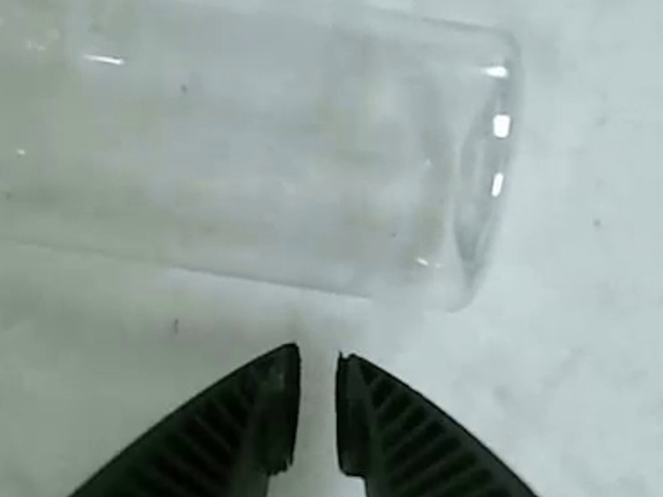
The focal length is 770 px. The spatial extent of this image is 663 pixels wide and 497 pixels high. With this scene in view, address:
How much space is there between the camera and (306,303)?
5.45 inches

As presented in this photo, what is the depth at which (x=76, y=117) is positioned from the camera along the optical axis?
0.140 meters

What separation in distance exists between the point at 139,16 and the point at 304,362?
2.70 inches

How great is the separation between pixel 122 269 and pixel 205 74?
38 millimetres

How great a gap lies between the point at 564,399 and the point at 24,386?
0.095m

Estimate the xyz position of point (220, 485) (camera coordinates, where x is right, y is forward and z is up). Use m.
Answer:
(-0.015, 0.101, -0.031)

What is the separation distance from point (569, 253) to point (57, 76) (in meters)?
0.097

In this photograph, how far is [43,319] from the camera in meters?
0.138

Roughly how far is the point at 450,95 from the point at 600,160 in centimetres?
3.0

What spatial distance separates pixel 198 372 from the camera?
0.137 m

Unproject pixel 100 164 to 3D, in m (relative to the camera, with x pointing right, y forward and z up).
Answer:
(-0.041, 0.140, 0.015)

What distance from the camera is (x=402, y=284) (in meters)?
0.138

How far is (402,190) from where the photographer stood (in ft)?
0.456

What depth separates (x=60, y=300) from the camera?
0.139 m

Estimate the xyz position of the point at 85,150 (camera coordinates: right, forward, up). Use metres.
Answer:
(-0.043, 0.140, 0.017)

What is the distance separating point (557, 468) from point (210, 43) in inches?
3.86

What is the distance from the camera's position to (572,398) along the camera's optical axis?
0.137m

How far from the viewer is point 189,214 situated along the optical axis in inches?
5.47
